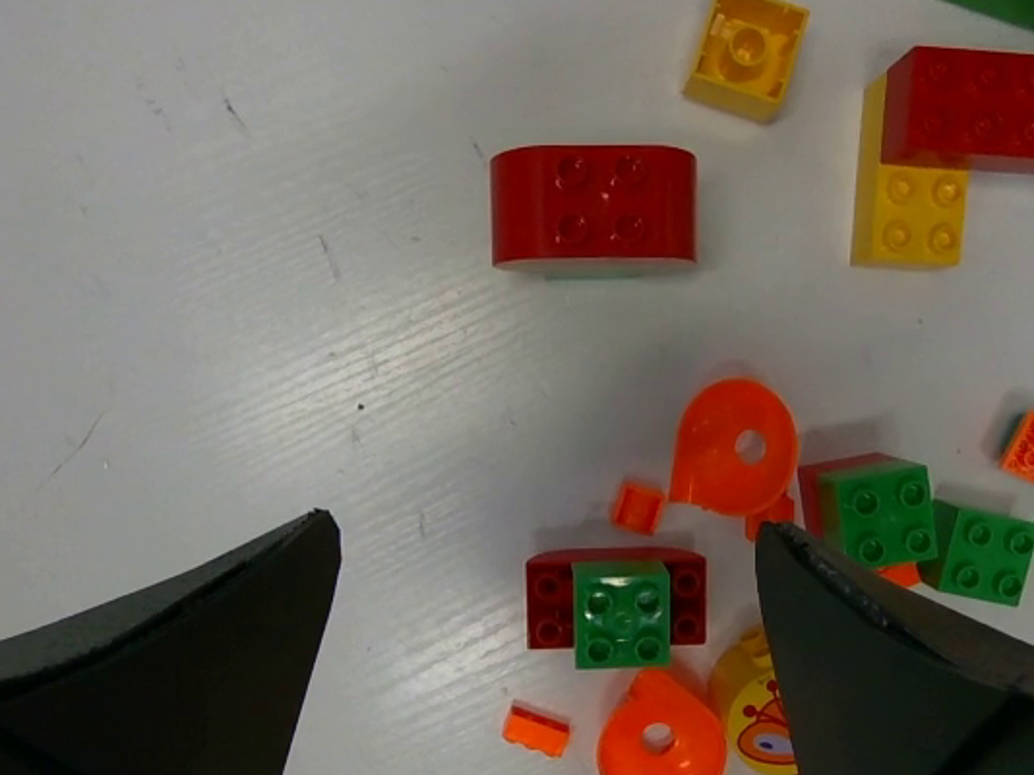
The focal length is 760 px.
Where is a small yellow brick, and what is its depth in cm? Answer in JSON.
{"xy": [752, 41], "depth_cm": 25.4}
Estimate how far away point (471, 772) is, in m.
0.290
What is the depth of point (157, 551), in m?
0.277
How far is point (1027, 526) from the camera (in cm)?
26.9
